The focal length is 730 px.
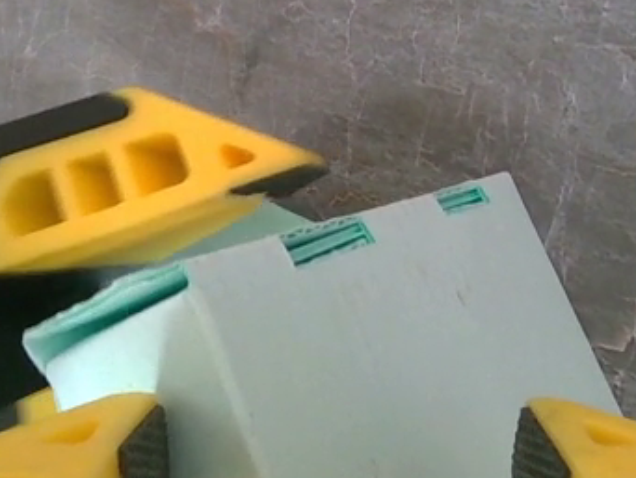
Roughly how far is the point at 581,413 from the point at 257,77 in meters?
0.145

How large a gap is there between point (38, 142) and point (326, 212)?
0.085 m

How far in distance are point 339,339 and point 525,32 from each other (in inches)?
3.50

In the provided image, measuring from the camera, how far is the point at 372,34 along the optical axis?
0.180 meters

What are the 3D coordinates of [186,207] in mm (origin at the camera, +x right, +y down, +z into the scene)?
(-24, -6, 134)

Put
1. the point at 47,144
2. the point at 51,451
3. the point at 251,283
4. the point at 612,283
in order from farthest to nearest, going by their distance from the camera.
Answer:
1. the point at 612,283
2. the point at 47,144
3. the point at 251,283
4. the point at 51,451

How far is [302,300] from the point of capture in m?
0.106

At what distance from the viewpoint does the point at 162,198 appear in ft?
0.437

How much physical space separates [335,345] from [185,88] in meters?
0.138

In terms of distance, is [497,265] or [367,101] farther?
[367,101]

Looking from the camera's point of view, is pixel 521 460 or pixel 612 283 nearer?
pixel 521 460

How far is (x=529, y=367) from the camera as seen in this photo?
0.140 metres

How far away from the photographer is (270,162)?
0.136 meters

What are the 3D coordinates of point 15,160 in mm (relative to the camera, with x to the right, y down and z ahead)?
(-55, -14, 134)

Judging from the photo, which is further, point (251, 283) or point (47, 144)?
point (47, 144)

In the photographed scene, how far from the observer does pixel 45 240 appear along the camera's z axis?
131mm

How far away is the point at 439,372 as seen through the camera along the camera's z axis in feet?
0.396

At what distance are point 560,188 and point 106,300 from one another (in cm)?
10.2

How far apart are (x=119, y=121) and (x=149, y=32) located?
0.103 meters

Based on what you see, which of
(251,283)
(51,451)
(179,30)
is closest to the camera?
(51,451)

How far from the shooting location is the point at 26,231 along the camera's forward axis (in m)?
0.135

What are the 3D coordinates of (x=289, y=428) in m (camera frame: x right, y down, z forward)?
(-0.004, 0.024, 0.097)

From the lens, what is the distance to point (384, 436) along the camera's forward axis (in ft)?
0.353
